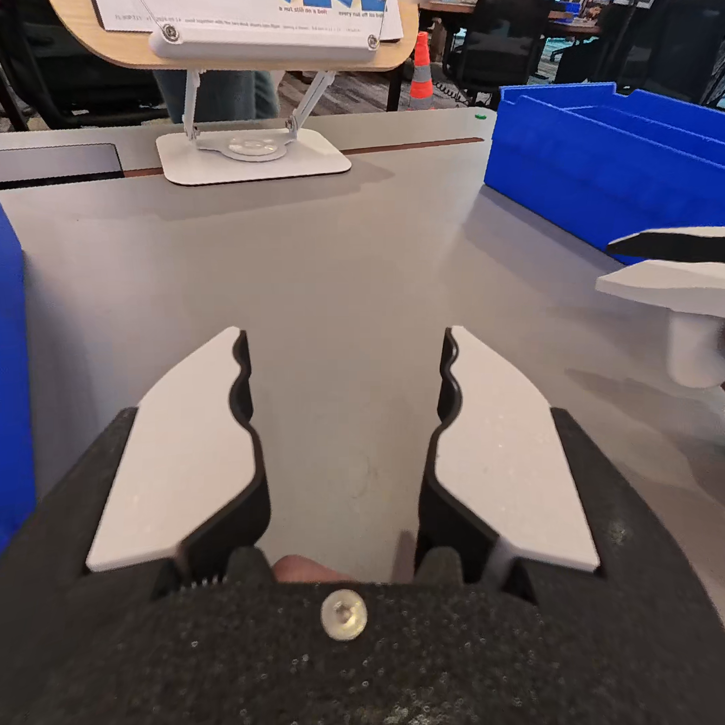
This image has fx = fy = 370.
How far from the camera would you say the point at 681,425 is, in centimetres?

24.4

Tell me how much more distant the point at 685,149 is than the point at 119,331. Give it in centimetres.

21.0

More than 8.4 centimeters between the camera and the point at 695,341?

Yes.

